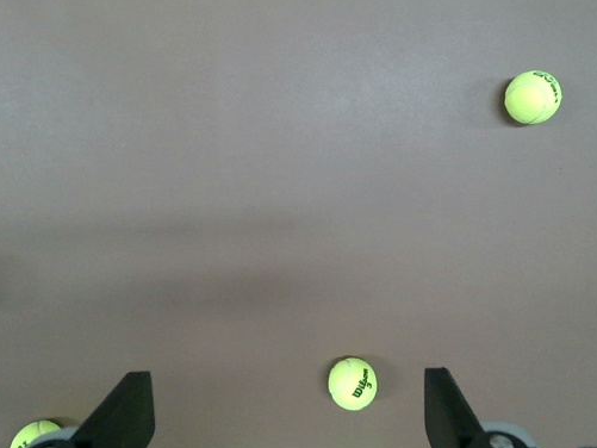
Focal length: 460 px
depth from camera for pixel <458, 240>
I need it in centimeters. 64.3 cm
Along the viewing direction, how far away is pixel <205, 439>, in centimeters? 71.6 cm
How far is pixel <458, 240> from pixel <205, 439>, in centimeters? 48.2 cm
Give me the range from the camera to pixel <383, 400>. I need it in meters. 0.692 m
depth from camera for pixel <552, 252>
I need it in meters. 0.639 m
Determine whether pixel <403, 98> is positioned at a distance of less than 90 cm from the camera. Yep
